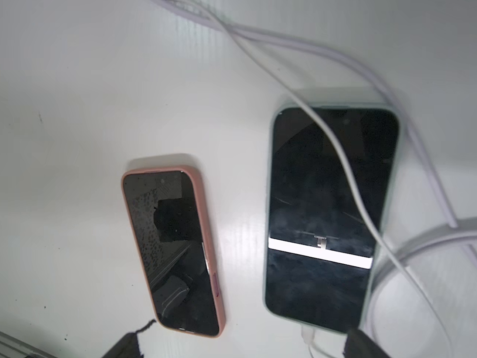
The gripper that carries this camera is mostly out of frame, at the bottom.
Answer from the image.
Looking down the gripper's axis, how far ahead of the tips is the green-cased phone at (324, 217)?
8.8 centimeters.
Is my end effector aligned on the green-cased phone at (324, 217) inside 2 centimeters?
No.
